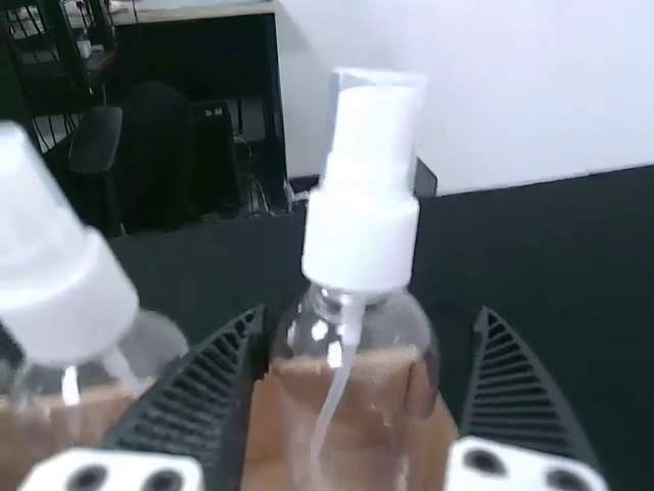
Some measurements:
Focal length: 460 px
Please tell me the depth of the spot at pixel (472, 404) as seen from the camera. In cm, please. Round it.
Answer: Around 9 cm.
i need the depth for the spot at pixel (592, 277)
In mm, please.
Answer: Depth: 233 mm.
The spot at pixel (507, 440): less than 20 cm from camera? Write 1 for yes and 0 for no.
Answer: 1
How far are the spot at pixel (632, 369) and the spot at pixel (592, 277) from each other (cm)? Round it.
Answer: I'd say 5 cm.
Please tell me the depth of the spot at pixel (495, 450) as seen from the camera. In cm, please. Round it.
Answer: 8 cm.
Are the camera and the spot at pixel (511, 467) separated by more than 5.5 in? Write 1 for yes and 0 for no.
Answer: 0
